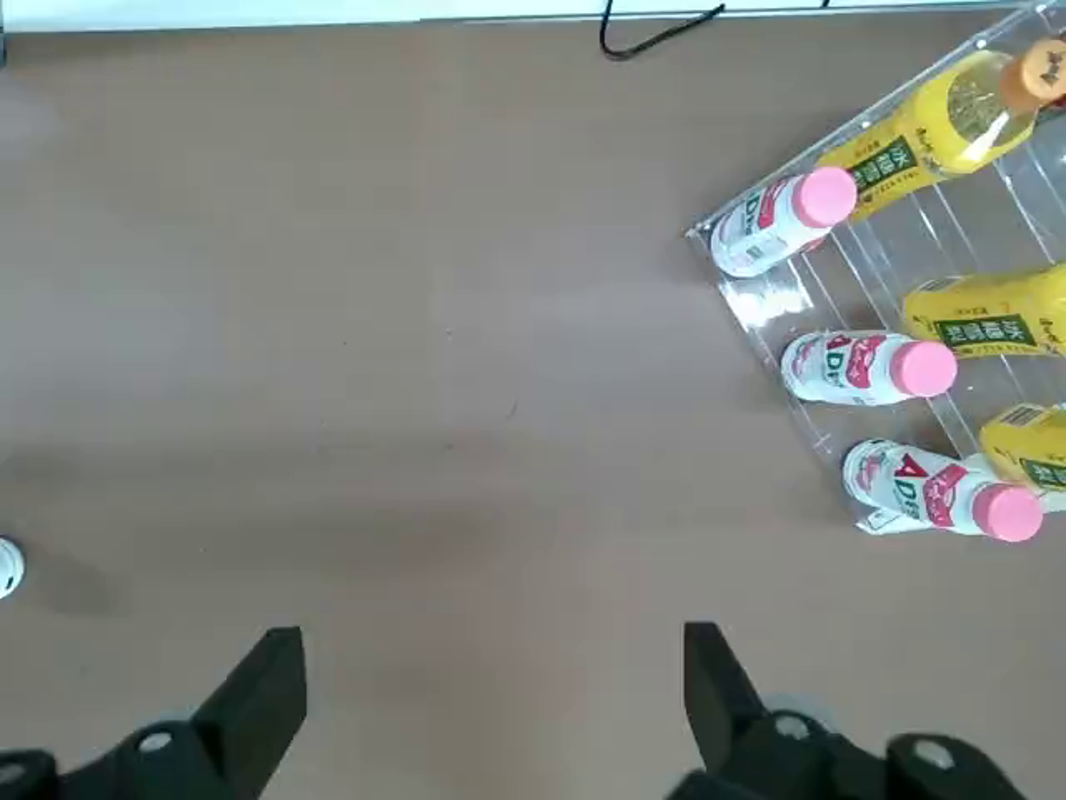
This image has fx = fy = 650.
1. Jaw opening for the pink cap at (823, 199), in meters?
About 0.042 m.
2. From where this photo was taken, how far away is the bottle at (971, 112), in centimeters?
About 36.4 cm.
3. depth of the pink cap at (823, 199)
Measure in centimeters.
About 43.8 cm.
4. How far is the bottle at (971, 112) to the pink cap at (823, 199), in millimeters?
About 94 mm.
